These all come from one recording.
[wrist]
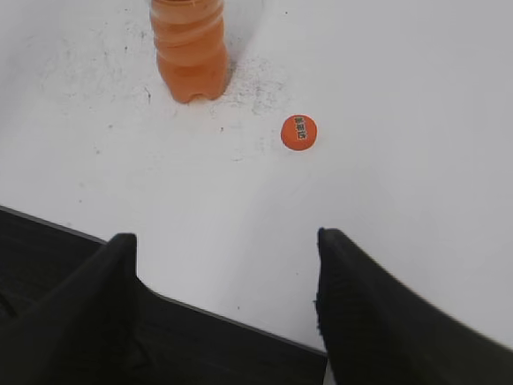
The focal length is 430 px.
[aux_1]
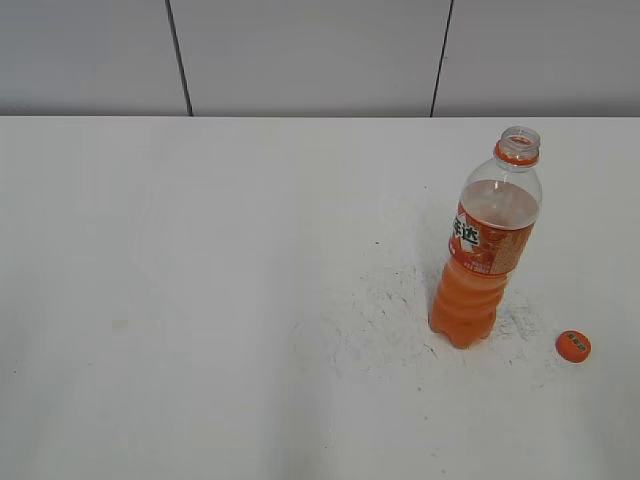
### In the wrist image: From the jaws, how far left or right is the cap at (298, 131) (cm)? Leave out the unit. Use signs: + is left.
-6.1

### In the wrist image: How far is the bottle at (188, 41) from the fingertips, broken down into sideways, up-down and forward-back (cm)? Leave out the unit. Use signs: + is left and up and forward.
[2.4, 3.1, 22.4]

